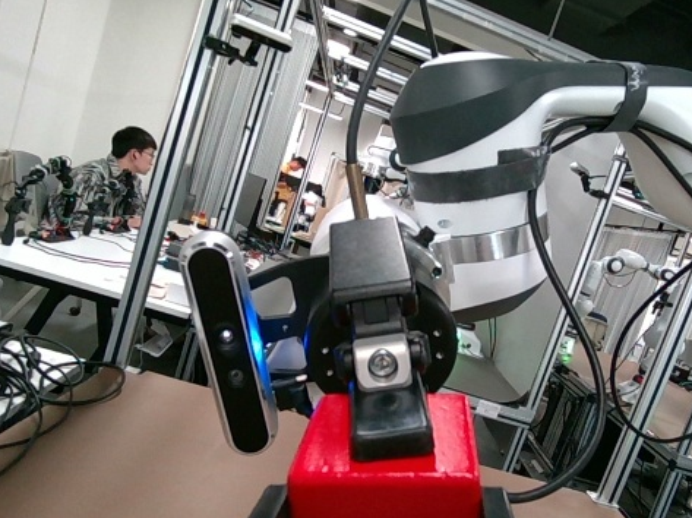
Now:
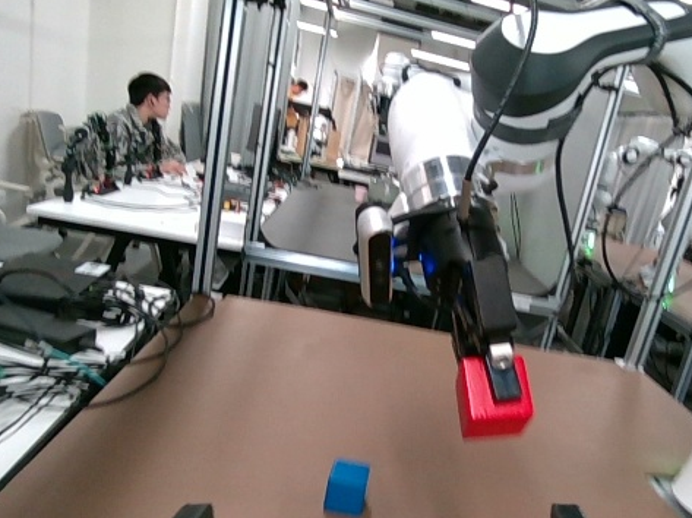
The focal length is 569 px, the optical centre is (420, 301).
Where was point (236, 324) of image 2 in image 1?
[142, 408]
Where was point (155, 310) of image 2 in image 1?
[48, 382]
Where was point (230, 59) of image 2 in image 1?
[187, 109]
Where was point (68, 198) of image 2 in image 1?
[7, 241]
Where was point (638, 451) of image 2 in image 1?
out of view
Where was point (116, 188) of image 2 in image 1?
[70, 236]
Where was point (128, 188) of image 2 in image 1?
[84, 238]
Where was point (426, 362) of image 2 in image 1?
hidden
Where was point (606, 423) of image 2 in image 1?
out of view
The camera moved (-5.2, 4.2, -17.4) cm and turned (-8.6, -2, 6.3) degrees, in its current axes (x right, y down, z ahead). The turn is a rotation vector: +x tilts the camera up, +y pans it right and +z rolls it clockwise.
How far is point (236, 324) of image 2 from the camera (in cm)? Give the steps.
Same point in image 1: (142, 408)
Lens distortion: small
With the camera's turn undone = (142, 408) rotated by (8.6, 2, -6.3) degrees = (180, 348)
Parallax in x = 180 - 236 = -56 px
Pixels from centre = 180 - 420 = -240 px
Depth = (focal length * move right - pixels from centre * move ahead) / parallax = (569 * (-5.2) - (-240) * (-17.4)) / (-56) = (-2958.8 - 4176) / (-56) = -7134.8 / (-56) = 127.4 cm
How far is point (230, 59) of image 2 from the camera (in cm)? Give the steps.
Same point in image 1: (187, 109)
Lens distortion: small
With the camera's turn undone = (187, 109) rotated by (8.6, 2, -6.3) degrees = (171, 40)
Parallax in x = 171 - 230 = -59 px
Pixels from centre = 171 - 420 = -249 px
Depth = (focal length * move right - pixels from centre * move ahead) / parallax = (569 * (-5.2) - (-249) * (-17.4)) / (-59) = (-2958.8 - 4332.6) / (-59) = -7291.4 / (-59) = 123.6 cm
